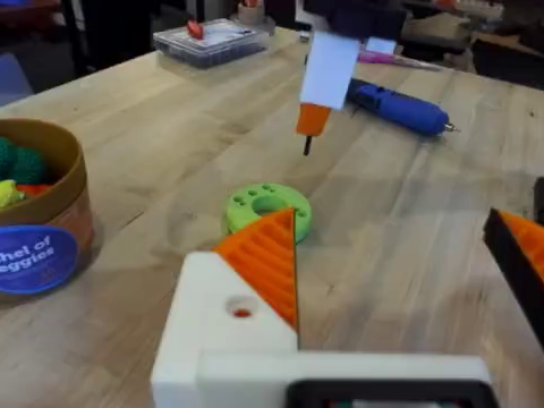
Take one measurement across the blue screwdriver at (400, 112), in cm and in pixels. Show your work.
Actual size ≈ 4.2 cm
Edge pixels: (397, 122), (406, 96)
Size in pixels = √((406 − 397)² + (122 − 96)²) = 28 px
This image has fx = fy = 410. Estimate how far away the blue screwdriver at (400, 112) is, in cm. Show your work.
Distance from the camera = focal length × actual size ÷ size in pixels = 410 × 4.2 ÷ 28 = 61.5 cm
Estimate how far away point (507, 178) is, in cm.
55.4
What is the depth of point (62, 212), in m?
0.306
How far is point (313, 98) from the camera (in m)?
0.288
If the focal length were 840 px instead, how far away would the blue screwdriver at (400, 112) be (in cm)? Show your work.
Distance from the camera = focal length × actual size ÷ size in pixels = 840 × 4.2 ÷ 28 = 126.0 cm
